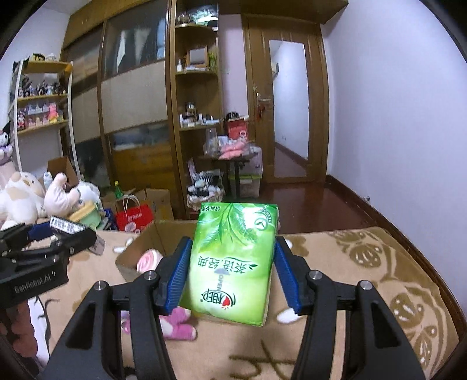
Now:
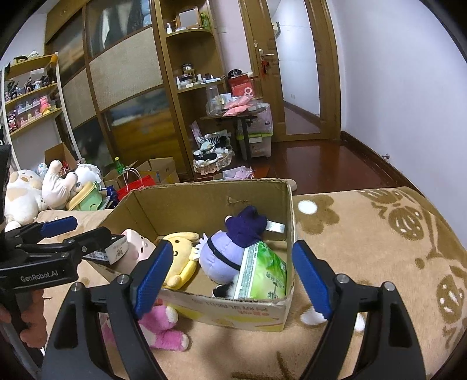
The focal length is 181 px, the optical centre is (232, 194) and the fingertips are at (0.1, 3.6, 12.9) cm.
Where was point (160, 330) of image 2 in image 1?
[177, 323]
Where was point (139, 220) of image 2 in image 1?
[156, 245]
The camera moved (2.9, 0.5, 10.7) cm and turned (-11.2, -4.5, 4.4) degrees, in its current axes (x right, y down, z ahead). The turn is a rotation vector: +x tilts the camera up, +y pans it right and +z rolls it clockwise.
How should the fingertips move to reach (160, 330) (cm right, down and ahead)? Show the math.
Same point in image 1: (177, 323)
Lens distortion: large, but it has little effect on this depth
With the camera's turn undone = (177, 323) rotated by (11.2, 4.5, -4.4) degrees = (205, 277)
Disparity in y = 277 - 330 = -53 px
Pixels from centre = 277 - 194 = 83 px
Depth = (focal length * move down - pixels from centre * move ahead) / disparity = (181 * 0.5 - 83 * 10.7) / (-53) = (90.5 - 888.1) / (-53) = -797.6 / (-53) = 15.0 cm
Right of the camera ~ -8.1 cm
Down from the camera ~ 15.5 cm
Offset = (right, down, depth) - fingertips = (-8.1, 15.5, 15.0) - (0.1, 3.6, 12.9) = (-8.2, 11.9, 2.1) cm
Between the fingers? no
